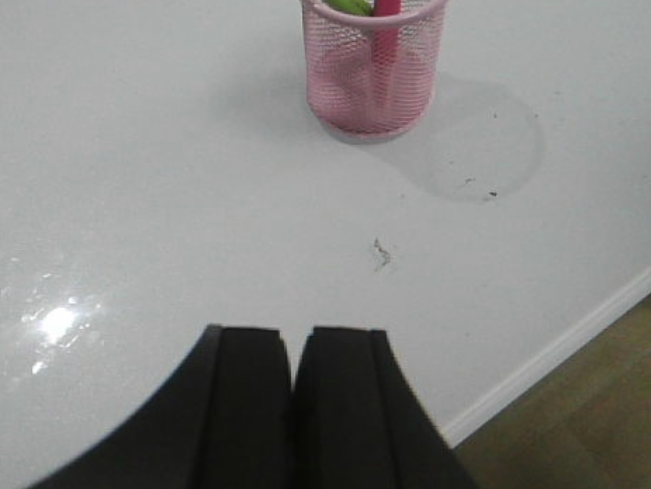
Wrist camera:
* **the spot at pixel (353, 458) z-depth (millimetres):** 84
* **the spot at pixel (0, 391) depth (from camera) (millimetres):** 355
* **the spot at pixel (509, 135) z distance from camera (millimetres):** 420
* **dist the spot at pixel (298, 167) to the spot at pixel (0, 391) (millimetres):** 204
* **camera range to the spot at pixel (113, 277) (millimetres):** 384
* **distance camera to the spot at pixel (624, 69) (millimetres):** 442
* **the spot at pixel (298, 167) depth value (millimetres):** 415
